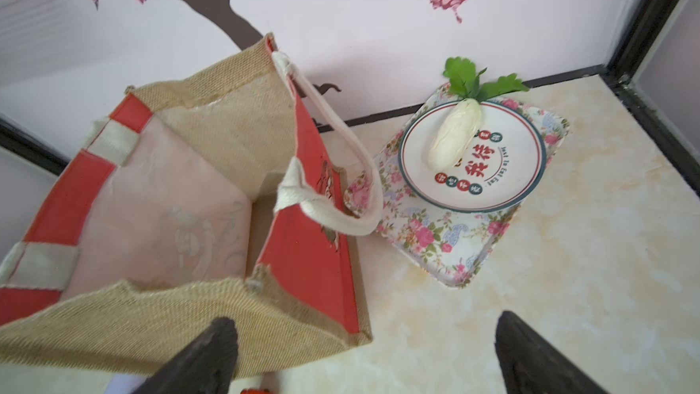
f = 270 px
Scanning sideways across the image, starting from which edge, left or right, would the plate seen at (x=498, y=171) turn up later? left
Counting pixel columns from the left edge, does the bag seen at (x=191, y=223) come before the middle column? yes
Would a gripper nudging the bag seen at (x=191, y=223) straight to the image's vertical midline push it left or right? right
